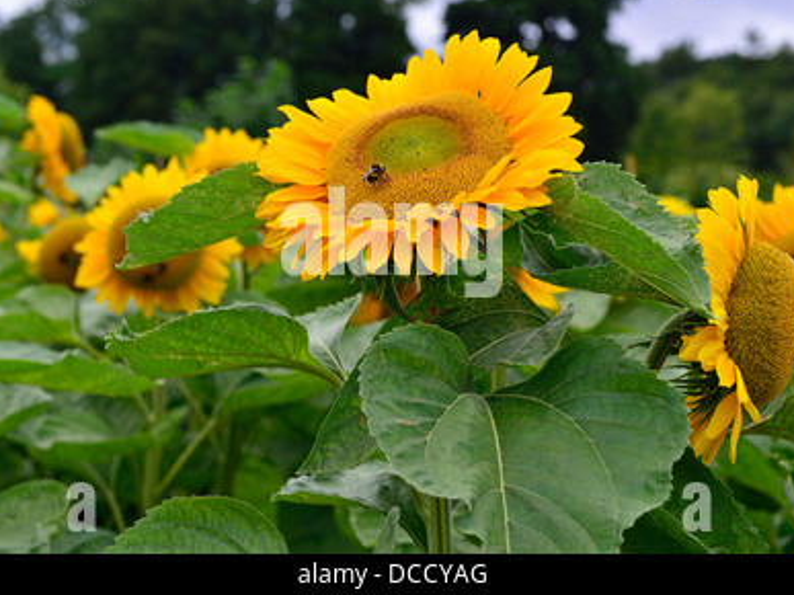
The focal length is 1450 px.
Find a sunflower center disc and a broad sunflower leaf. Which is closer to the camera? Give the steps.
Sunflower center disc: pixel (417, 152), depth: about 93.6 cm
Broad sunflower leaf: pixel (526, 438), depth: about 84.9 cm
Depths: 84.9 < 93.6
Closer to the camera: broad sunflower leaf
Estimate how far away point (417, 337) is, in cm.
86.7
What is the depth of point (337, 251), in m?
0.86
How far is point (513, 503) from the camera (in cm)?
80.6
